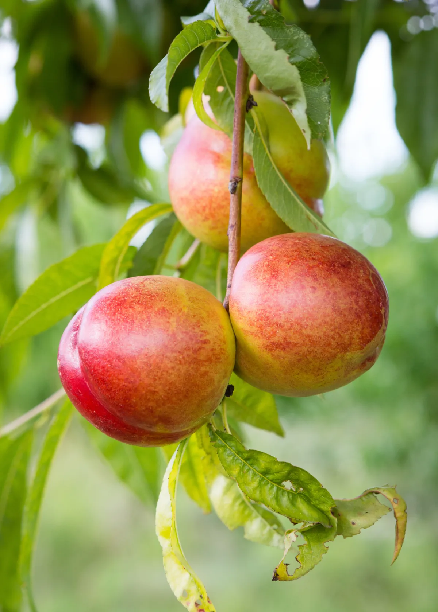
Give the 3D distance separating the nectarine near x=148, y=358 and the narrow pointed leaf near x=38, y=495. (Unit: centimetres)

18.1 centimetres

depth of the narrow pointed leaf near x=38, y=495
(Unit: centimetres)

43.8 centimetres

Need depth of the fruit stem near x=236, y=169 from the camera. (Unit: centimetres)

31.9 centimetres

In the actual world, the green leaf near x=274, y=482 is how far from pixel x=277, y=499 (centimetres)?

0.6 centimetres

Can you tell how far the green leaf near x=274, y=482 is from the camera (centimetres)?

30.2 centimetres

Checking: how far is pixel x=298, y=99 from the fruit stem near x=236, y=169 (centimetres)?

3.7 centimetres

